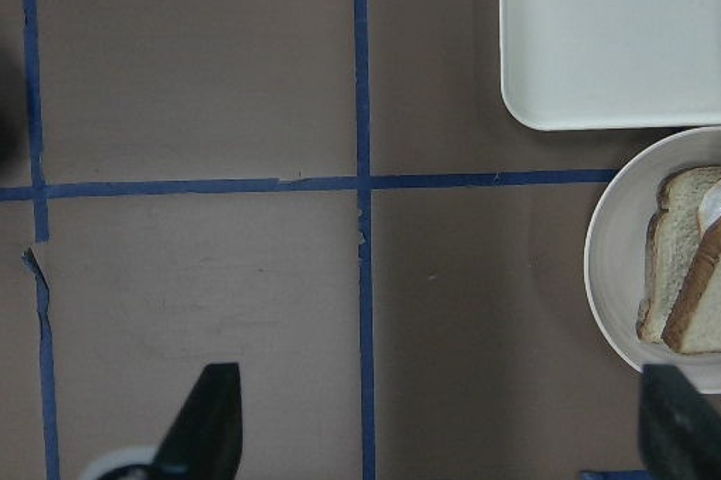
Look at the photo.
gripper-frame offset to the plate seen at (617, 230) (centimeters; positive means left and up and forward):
(-16.3, -4.6, 33.8)
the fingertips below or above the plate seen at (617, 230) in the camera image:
below
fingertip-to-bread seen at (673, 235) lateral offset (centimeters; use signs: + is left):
-20.1
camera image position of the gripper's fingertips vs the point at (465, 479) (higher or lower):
higher
